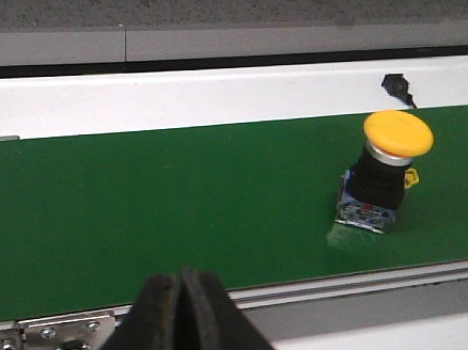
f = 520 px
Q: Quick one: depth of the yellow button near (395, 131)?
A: 310 mm
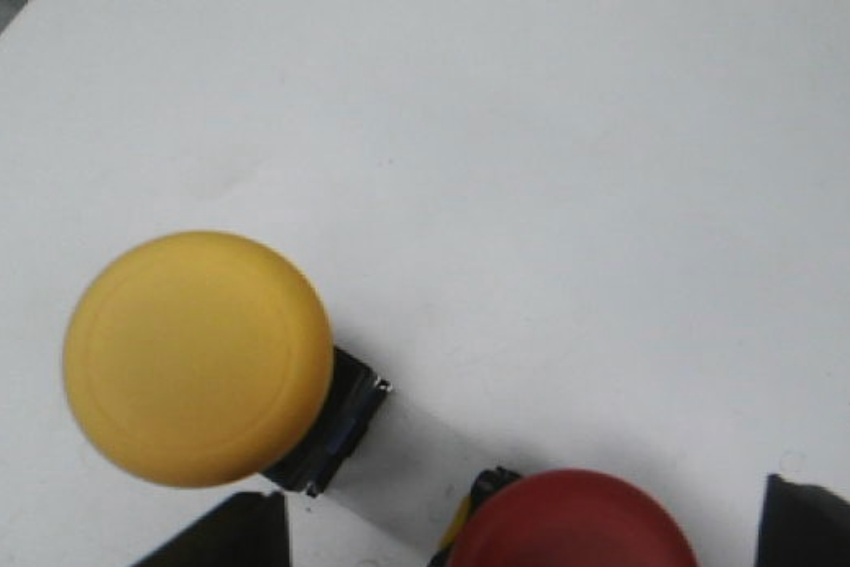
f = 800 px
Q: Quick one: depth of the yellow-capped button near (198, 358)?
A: 118 mm
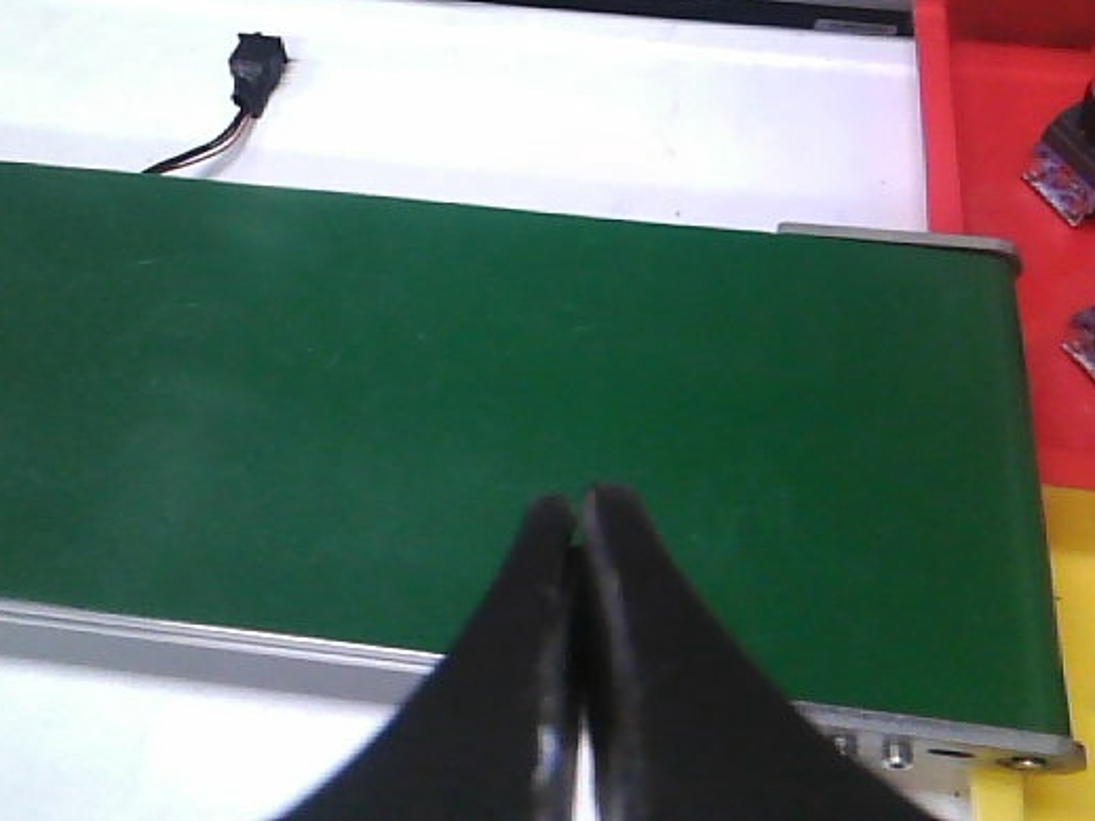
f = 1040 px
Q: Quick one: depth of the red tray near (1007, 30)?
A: 478 mm
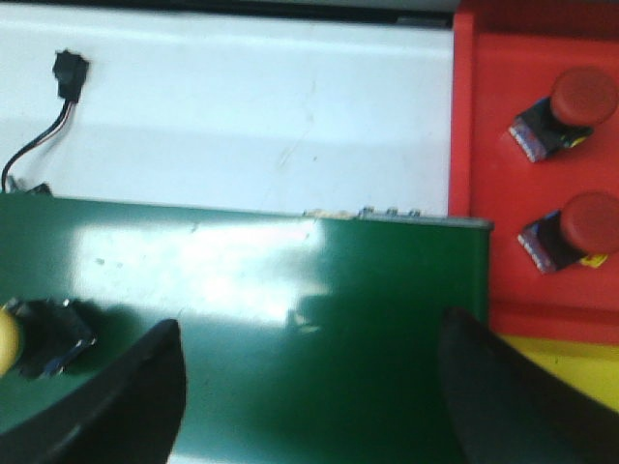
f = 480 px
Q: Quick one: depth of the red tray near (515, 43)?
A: 371 mm
